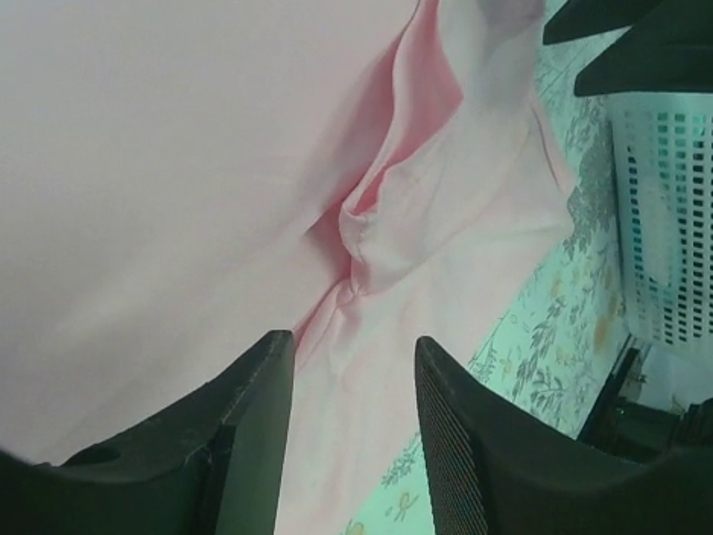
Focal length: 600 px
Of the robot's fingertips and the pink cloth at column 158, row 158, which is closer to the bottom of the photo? The robot's fingertips are nearer the bottom of the photo than the pink cloth at column 158, row 158.
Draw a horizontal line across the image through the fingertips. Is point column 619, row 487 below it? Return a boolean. True.
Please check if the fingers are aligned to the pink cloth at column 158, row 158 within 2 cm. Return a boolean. false
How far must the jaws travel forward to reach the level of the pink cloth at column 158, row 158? Close to 6.3 cm.
